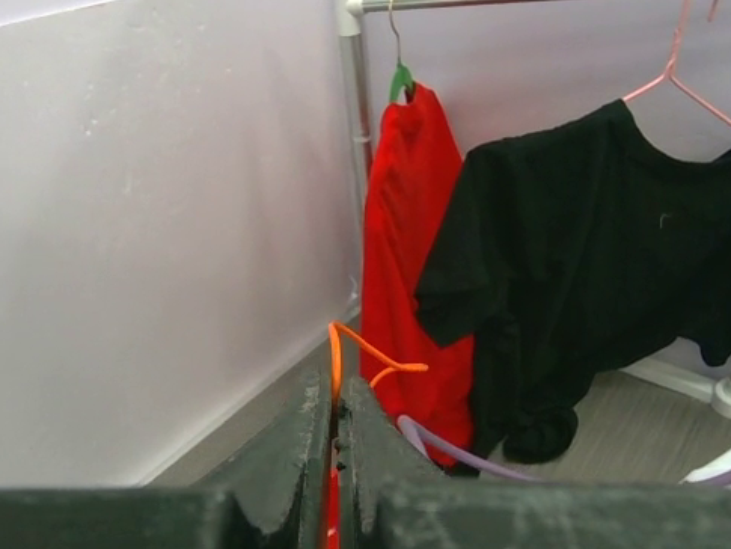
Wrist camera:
how far away is the spot at (519, 439) from the camera in this shot
(in inches) Return JSON.
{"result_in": 33.3}

Can you tell how far the spot at (442, 264) is from the camera? (in inches) Return JSON.
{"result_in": 26.4}

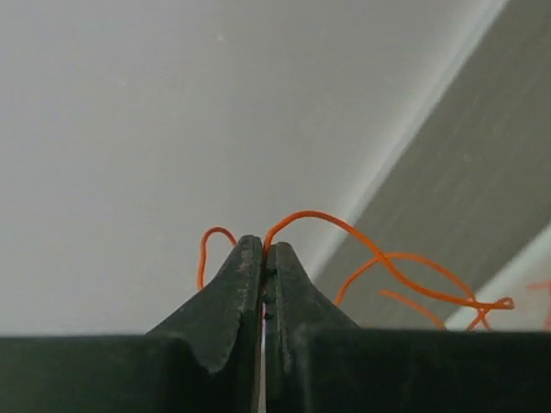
how far away is the spot at (359, 237) from the camera in this shot
(in inches) Return JSON.
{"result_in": 22.5}

Can you tell how far the spot at (262, 138) is from the camera? (in inches) Return JSON.
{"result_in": 20.3}

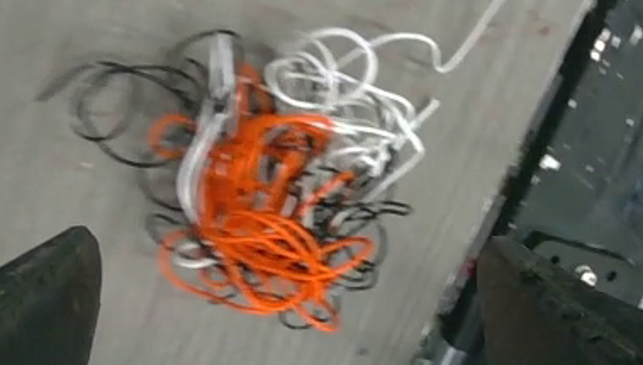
how far away is the spot at (557, 119) from the camera in this shot
(in inches) Return JSON.
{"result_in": 13.4}

Can you tell how far the spot at (14, 126) is from the camera? (in inches) Return JSON.
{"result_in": 10.1}

